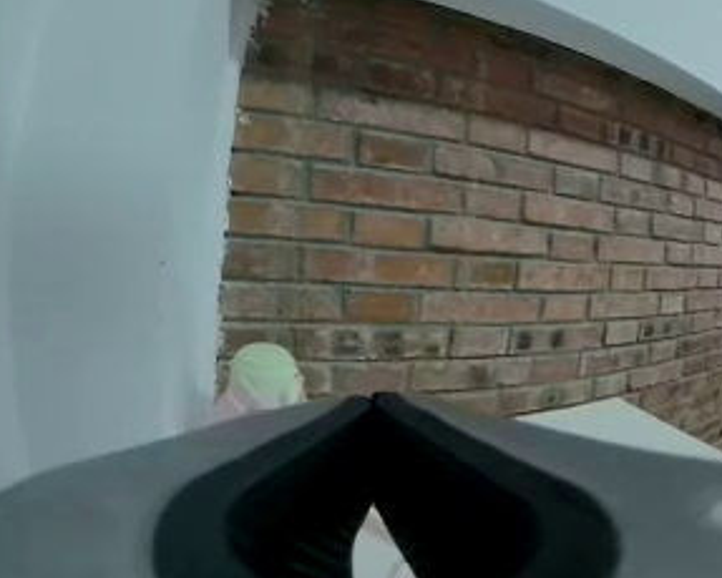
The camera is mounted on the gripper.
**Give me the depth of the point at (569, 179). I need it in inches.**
24.2 in.

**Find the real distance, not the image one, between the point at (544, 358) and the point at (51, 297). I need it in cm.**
73.3 cm.

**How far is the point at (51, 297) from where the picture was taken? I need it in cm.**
28.8 cm.

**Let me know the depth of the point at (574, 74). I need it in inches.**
22.6 in.

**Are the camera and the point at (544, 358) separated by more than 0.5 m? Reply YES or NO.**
YES.

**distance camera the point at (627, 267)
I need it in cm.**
69.3 cm.

